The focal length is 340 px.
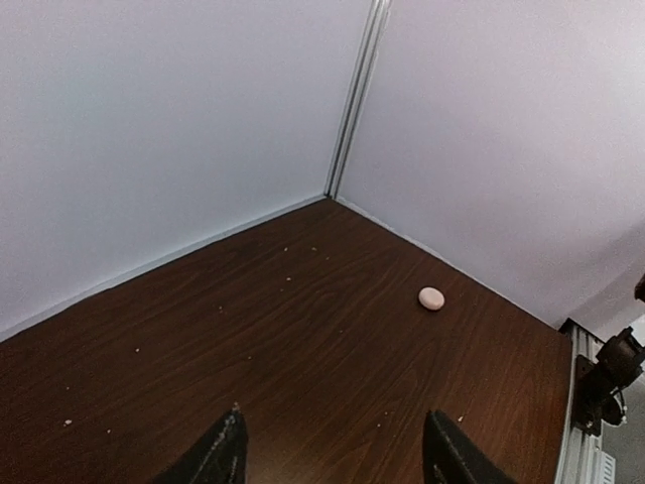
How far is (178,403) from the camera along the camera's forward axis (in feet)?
1.147

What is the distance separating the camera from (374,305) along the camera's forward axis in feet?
1.900

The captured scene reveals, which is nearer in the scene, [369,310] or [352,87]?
[369,310]

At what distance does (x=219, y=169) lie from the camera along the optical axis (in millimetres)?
577

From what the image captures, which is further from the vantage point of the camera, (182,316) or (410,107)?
(410,107)

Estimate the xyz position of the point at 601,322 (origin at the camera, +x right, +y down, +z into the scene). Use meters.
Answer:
(0.634, 0.163, 0.614)

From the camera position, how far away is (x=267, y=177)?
70.0cm

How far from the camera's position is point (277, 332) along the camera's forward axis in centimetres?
48.1

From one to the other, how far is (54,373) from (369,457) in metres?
0.410

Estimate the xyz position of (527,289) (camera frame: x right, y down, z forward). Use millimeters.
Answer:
(465, 88, 710)

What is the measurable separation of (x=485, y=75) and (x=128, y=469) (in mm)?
880

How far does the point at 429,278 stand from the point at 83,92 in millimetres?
680

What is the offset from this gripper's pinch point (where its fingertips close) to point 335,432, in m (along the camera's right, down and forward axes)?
(0.003, 0.163, 0.278)

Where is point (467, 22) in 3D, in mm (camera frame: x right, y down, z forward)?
(292, -495, 576)

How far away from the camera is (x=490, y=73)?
59.5 centimetres

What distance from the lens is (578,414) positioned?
1.422 feet

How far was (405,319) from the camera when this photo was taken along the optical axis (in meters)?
0.565

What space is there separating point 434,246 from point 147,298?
25.79 inches

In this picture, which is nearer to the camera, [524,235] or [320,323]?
[320,323]

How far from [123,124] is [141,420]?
0.380 meters

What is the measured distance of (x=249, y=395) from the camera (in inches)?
15.18

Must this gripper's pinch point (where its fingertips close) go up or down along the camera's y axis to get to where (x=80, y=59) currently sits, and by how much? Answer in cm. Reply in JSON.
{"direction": "up", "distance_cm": 28.3}

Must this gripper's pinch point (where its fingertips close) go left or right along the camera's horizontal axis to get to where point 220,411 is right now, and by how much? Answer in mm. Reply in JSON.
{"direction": "left", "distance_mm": 132}

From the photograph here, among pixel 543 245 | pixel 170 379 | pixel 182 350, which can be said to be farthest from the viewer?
pixel 543 245

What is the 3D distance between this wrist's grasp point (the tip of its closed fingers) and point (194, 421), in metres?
0.324

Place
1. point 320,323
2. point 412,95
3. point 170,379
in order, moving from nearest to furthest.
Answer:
point 170,379 < point 320,323 < point 412,95

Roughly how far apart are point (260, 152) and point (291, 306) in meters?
0.312
